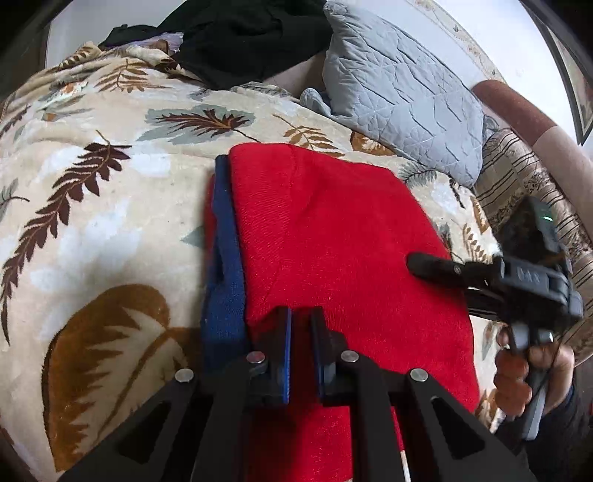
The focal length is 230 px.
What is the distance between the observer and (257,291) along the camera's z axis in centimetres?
11.0

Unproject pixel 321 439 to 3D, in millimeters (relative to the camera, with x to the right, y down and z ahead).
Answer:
(12, 86, 80)

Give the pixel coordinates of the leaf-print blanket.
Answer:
[92, 193]

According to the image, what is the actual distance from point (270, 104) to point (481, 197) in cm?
70.5

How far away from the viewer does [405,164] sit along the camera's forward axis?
1.352ft

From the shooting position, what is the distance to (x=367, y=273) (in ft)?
0.456

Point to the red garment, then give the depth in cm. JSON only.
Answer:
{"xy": [333, 230], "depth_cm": 15.1}

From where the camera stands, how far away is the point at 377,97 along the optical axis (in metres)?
0.328

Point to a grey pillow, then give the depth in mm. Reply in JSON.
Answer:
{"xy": [400, 96], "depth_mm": 344}

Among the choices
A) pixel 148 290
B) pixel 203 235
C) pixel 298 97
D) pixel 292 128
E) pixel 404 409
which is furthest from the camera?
pixel 298 97

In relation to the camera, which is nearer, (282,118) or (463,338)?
(463,338)

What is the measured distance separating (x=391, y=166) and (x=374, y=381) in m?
0.422

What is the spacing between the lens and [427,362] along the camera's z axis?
0.118m

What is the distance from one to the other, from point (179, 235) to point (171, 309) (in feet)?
0.181

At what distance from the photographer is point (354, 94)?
1.055 feet

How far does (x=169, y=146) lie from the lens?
0.191 meters

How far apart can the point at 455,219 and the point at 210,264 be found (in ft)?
1.598

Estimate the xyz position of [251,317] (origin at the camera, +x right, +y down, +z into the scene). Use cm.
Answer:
(-2.1, 3.0, 10.4)

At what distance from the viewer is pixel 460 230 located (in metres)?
0.385

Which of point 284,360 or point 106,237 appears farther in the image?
point 106,237
